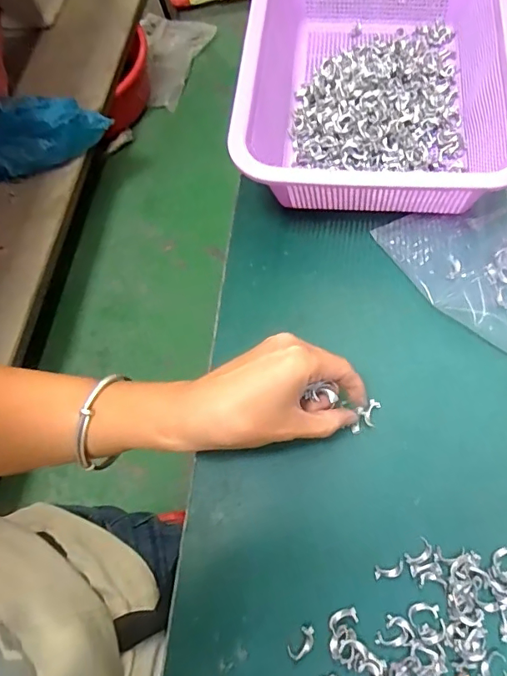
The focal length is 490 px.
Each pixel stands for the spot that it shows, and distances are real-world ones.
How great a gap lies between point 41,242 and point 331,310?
91.3 cm

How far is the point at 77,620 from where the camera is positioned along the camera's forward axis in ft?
1.08

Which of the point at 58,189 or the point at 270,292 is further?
the point at 58,189

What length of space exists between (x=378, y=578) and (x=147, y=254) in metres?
1.11

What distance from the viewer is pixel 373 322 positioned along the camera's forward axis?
0.37m

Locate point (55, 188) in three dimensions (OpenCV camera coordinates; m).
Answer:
(-0.431, -0.336, 1.155)

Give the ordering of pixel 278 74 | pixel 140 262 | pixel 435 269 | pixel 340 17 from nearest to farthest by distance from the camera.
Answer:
pixel 435 269
pixel 278 74
pixel 340 17
pixel 140 262

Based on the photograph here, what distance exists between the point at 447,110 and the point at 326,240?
0.581 ft

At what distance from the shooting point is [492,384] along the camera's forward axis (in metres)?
0.34

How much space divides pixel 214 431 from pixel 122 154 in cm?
130.4

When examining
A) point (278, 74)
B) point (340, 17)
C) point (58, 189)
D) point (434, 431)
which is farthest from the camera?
point (58, 189)

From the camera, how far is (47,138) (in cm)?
110.4

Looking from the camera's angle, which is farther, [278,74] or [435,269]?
[278,74]

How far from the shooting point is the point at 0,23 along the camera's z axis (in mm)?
1313

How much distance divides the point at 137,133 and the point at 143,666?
134.9 cm

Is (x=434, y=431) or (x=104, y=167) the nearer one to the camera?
(x=434, y=431)

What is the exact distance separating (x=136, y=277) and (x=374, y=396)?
105.0cm

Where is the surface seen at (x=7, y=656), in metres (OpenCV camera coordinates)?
(-0.098, 0.129, 0.219)

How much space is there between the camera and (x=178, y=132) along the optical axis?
4.736 feet

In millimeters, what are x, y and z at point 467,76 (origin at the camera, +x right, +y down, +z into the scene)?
(203, -248, 432)

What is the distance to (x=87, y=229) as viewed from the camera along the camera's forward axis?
132.3 cm

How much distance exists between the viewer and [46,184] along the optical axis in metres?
1.16

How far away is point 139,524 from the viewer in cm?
50.6
